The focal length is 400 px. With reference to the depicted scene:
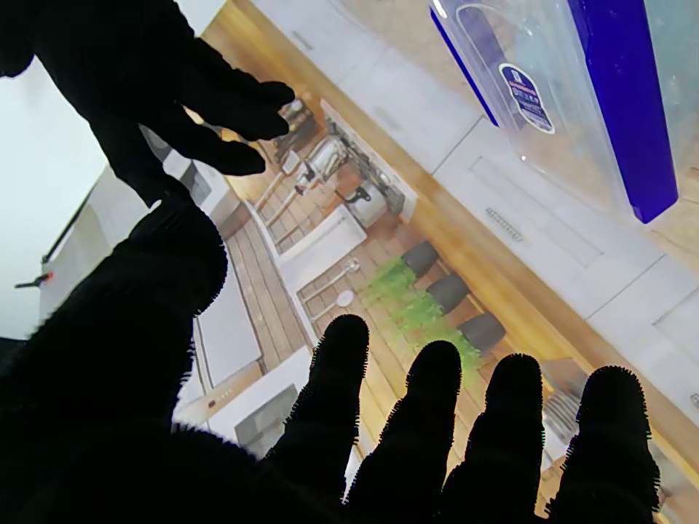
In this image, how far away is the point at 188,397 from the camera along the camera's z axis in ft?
2.36

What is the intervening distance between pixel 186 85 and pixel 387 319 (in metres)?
0.44

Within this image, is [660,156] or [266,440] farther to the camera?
[266,440]

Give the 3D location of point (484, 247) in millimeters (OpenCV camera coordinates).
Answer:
(204, -22, 584)

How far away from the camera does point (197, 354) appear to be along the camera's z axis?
0.77m

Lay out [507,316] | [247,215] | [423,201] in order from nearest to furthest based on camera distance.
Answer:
[507,316]
[423,201]
[247,215]

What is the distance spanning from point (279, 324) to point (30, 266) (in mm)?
1724

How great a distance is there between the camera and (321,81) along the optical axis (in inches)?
35.39

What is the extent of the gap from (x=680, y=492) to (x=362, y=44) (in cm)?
92.0

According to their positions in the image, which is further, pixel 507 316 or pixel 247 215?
pixel 247 215

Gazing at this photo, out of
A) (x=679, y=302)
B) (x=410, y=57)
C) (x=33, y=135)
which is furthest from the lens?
(x=33, y=135)

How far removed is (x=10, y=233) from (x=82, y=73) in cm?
194.8

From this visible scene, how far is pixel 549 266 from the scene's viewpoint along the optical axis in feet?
1.70

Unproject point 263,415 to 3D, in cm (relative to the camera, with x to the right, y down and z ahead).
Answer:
(-13.1, 23.8, 62.4)

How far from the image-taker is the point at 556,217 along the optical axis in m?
0.53

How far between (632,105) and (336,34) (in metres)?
0.87

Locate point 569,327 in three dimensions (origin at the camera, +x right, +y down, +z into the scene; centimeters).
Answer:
(27.6, 8.2, 47.4)

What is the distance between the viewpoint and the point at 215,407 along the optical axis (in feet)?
2.22

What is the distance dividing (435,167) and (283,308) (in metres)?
0.36

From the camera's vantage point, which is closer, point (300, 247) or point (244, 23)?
point (300, 247)

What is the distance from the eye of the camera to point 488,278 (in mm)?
560

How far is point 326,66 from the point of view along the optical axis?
0.91m

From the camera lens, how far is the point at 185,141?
0.849 feet
